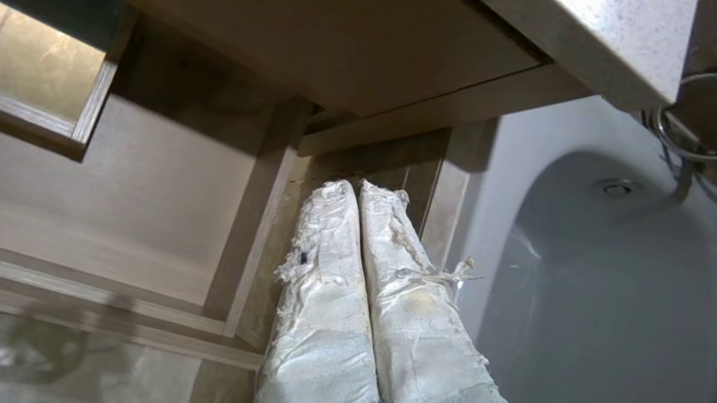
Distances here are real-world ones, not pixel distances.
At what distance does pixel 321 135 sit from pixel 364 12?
361 mm

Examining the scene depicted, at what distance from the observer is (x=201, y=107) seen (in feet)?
2.53

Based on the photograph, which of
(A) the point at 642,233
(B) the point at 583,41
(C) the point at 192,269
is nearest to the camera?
(B) the point at 583,41

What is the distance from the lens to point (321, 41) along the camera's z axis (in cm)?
50.3

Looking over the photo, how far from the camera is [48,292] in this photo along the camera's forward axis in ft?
1.78

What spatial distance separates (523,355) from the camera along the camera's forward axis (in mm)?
1152

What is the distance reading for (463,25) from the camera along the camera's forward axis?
40.8 cm

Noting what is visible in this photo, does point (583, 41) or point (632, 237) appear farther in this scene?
point (632, 237)

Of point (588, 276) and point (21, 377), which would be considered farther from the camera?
point (588, 276)

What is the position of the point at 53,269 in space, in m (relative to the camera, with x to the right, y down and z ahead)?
(-0.422, 0.093, 0.628)

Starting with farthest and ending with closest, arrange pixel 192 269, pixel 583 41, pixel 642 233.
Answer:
pixel 642 233 → pixel 192 269 → pixel 583 41

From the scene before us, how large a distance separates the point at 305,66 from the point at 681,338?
88.8 cm

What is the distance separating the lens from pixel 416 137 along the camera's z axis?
0.69m

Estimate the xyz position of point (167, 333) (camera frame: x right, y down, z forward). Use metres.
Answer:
(-0.232, 0.160, 0.560)

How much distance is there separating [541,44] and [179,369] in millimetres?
919

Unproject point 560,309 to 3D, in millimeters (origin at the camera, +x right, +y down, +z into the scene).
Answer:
(455, 247, 1133)

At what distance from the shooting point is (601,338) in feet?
3.44

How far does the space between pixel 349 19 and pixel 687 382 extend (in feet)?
3.11

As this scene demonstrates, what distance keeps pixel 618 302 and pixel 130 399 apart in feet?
3.37

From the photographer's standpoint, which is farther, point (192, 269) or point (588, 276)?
point (588, 276)

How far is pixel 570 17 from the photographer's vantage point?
1.115 ft

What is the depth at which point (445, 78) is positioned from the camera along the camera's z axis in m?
0.51

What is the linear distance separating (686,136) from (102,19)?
102.8cm
